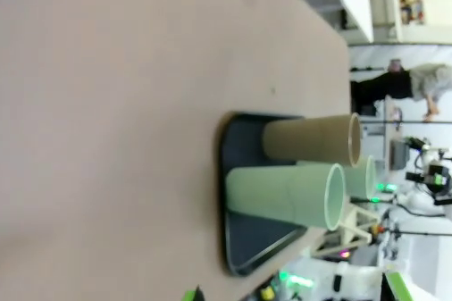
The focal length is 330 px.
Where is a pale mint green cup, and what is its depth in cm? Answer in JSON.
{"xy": [296, 194], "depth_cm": 40.6}
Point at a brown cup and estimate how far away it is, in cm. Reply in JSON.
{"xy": [330, 139], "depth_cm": 48.7}
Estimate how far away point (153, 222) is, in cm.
35.3
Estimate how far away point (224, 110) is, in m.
0.467
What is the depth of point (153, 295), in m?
0.351
